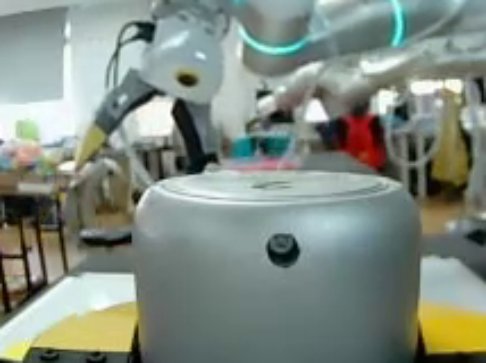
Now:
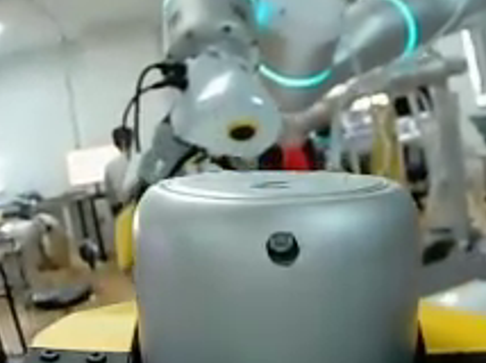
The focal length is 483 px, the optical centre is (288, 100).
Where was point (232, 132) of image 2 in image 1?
[179, 79]
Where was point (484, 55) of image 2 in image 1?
out of view
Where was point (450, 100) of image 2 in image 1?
out of view
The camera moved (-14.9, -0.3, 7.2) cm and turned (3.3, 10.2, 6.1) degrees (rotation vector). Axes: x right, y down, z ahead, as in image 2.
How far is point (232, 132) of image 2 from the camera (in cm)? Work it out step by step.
Match in image 1: (179, 79)
Lens distortion: small
Without the rotation = (179, 79) rotated by (-3.3, -10.2, -6.1) degrees = (84, 124)
Disparity in x = 84 − 232 = -148 px
Pixels from centre = 84 − 288 = -204 px
Depth = (focal length × move right − pixels from centre × move ahead) ÷ disparity = (483 × (-14.9) − (-204) × 7.2) ÷ (-148) = (-7196.7 − (-1468.8)) ÷ (-148) = -5727.9 ÷ (-148) = 38.7 cm
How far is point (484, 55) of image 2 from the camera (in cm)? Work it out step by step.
Match in image 1: out of view, so can't triangulate
Depth by eye ≈ 480.5 cm
